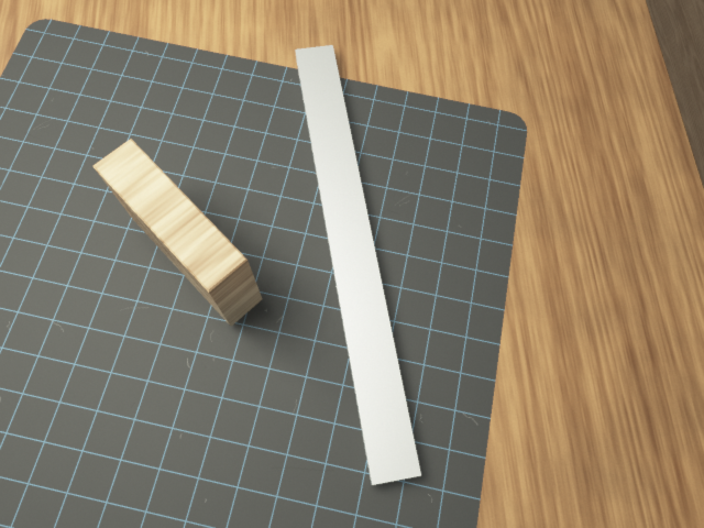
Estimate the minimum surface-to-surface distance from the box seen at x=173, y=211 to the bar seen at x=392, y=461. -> approx. 44 millimetres
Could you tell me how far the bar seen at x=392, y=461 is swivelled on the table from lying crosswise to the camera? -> approx. 80 degrees
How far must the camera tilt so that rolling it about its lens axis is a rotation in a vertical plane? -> approx. 69 degrees
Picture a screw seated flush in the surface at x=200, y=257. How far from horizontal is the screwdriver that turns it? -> approx. 90 degrees
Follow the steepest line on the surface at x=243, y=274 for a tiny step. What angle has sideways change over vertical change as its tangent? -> approx. 0 degrees
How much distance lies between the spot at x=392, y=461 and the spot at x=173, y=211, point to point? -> approx. 169 millimetres
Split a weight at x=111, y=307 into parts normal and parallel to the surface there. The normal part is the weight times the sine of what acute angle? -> approx. 90 degrees
